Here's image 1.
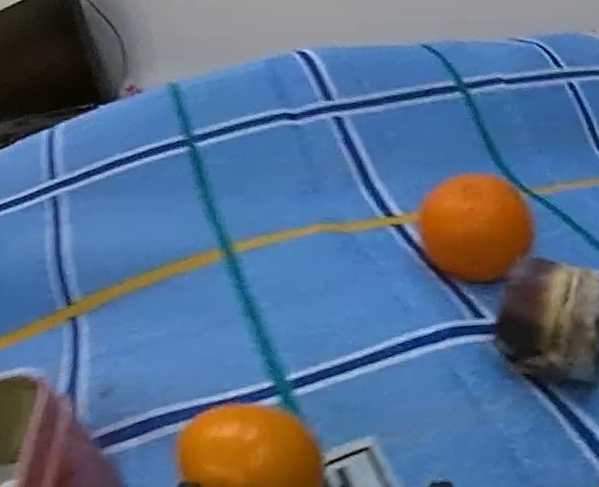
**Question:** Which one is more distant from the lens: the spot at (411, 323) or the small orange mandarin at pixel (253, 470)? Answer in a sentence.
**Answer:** It's the spot at (411, 323).

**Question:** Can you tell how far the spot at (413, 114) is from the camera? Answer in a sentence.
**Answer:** The camera is 11.2 inches from the spot at (413, 114).

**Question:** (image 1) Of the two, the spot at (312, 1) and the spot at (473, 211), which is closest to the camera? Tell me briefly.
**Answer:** Going with the spot at (473, 211).

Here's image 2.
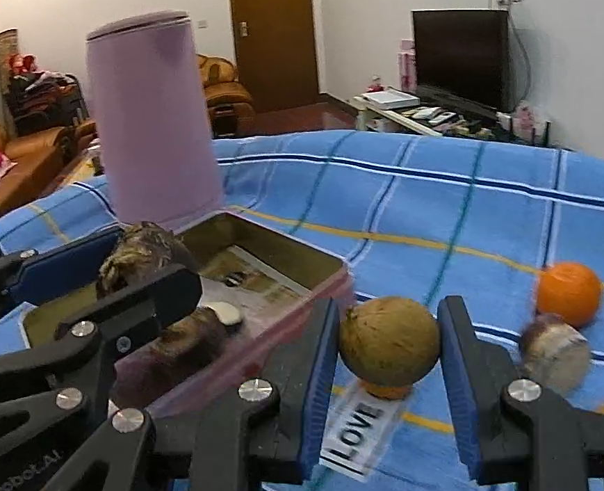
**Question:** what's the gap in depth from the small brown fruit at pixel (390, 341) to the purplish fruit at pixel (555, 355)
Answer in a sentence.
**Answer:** It's 3.2 inches deeper.

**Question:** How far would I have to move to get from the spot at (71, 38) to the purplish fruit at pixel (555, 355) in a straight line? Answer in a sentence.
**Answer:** My estimate is 185.5 inches.

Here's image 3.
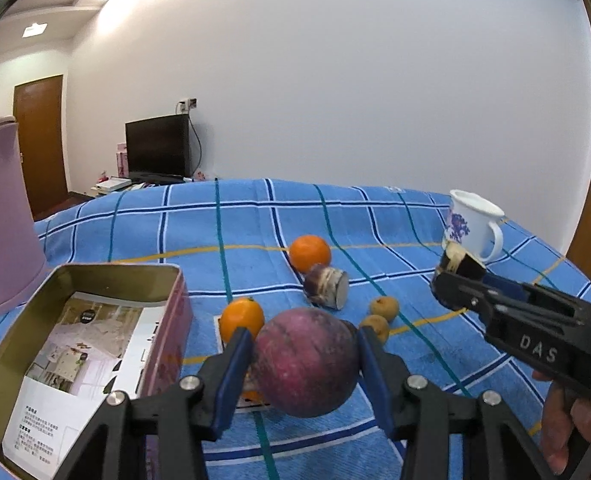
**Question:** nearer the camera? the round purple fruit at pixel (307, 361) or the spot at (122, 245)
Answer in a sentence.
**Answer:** Pretty sure it's the round purple fruit at pixel (307, 361).

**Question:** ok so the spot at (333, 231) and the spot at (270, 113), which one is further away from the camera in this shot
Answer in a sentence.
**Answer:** It's the spot at (270, 113).

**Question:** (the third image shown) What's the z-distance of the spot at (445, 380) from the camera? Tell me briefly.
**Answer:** Estimated at 6.3 inches.

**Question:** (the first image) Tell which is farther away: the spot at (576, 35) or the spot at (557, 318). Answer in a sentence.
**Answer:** My answer is the spot at (576, 35).

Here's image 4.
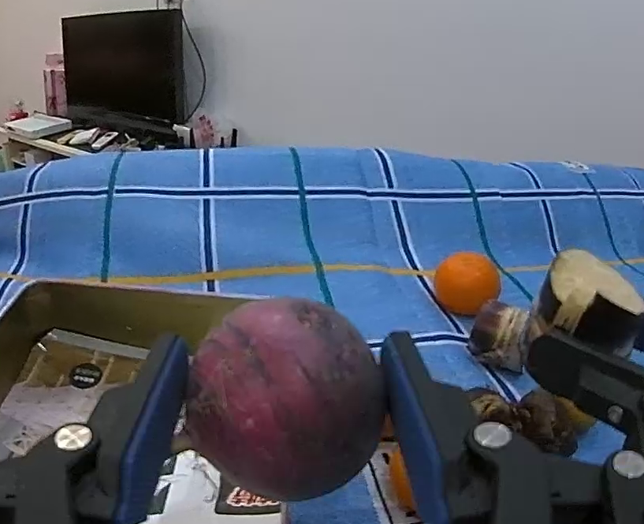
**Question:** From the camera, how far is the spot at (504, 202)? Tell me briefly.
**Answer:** 16.4 inches, roughly.

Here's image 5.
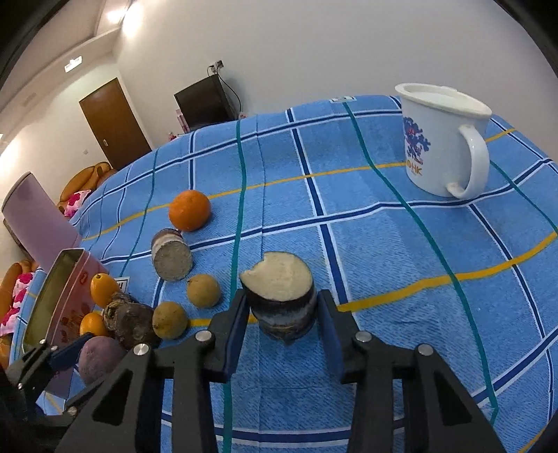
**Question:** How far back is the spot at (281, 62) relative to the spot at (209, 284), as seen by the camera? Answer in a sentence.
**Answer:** I'd say 33.6 inches.

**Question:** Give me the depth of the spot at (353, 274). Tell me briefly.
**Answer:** Maybe 5.3 inches.

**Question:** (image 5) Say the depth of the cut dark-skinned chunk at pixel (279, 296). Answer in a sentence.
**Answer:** The cut dark-skinned chunk at pixel (279, 296) sits about 3.8 inches away.

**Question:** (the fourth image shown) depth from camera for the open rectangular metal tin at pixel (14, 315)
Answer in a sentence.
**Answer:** It's roughly 8.3 inches from the lens.

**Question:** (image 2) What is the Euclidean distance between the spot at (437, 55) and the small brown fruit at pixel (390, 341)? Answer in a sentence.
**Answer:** They're about 84.5 inches apart.

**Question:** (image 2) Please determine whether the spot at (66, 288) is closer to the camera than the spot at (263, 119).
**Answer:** yes

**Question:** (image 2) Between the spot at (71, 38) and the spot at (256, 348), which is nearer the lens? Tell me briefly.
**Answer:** The spot at (256, 348), I think.

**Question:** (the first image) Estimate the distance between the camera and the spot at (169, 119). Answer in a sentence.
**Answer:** It's 11.1 inches away.

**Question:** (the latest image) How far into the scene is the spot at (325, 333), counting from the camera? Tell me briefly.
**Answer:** Looks like 3.6 inches.

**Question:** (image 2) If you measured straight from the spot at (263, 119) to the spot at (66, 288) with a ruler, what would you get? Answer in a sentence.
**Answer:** I'd say 162.6 inches.

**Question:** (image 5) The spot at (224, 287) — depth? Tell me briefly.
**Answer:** About 6.2 inches from the camera.

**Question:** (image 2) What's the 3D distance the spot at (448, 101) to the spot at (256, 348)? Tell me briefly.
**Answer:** Around 78.9 inches.

